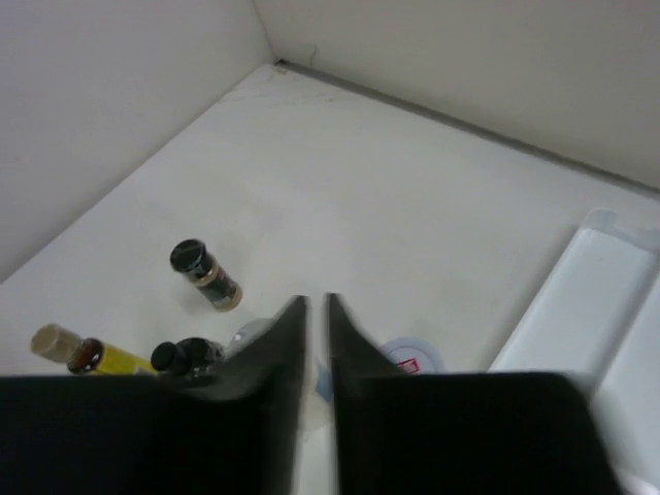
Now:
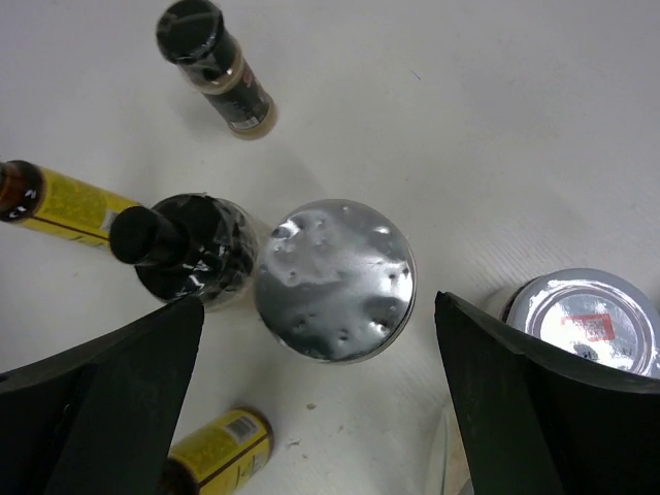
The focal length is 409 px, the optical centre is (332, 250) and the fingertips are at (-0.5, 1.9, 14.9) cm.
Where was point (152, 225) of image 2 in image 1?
[173, 350]
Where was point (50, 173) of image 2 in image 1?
[106, 344]
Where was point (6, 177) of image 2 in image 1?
[84, 347]
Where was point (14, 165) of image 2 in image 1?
[89, 341]
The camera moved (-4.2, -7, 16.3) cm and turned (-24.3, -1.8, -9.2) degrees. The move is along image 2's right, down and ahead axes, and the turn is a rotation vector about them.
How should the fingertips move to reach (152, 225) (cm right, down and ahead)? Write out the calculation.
Same point in image 1: (173, 350)
Lens distortion: small
With the camera's turn undone = (173, 350) rotated by (24.3, 1.8, 9.2) degrees = (188, 149)
Shift in y = 149 - 225 = -76 px
Pixels from centre = 149 - 250 = -101 px
Depth = (focal length * move down - pixels from centre * move ahead) / shift = (409 * (-7) - (-101) * 16.3) / (-76) = (-2863 - (-1646.3)) / (-76) = -1216.7 / (-76) = 16.0 cm
Right of the camera = (x - centre x) * depth / focal length = (152 - 332) * 16.0 / 409 = -7.0 cm
Down from the camera = (y - centre y) * depth / focal length = (225 - 250) * 16.0 / 409 = -1.0 cm
Offset = (right, down, depth) - fingertips = (-7.0, -1.0, 16.0) - (-0.5, 1.9, 14.9) = (-6.5, -2.9, 1.1) cm
Between the fingers? no
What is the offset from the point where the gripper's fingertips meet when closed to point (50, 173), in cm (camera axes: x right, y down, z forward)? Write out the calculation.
Same point in image 1: (106, 344)
Lens distortion: small
With the camera's turn undone = (106, 344) rotated by (24.3, 1.8, 9.2) degrees = (122, 132)
Shift in x = 122 - 50 = 72 px
Pixels from centre = 122 - 332 = -210 px
Depth = (focal length * move right - pixels from centre * move ahead) / shift = (409 * (-4.2) - (-210) * 16.3) / 72 = (-1717.8 - (-3423)) / 72 = 1705.2 / 72 = 23.7 cm
Right of the camera ~ -16.6 cm
Down from the camera ~ -4.5 cm
Offset = (right, down, depth) - fingertips = (-16.6, -4.5, 23.7) - (-0.5, 1.9, 14.9) = (-16.1, -6.4, 8.8) cm
Between the fingers? no
